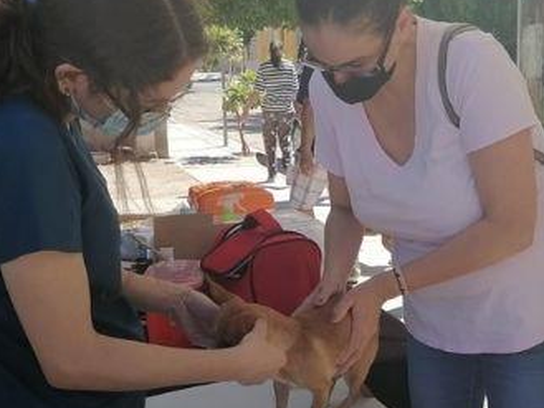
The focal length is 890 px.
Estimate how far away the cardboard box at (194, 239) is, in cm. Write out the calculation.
Opposite edges: (152, 226), (226, 226)
Real size ≈ 34.1 cm
Size in pixels = 226 - 152 = 74 px
Depth = focal length * real size / size in pixels = 890 * 34.1 / 74 = 410.1 cm
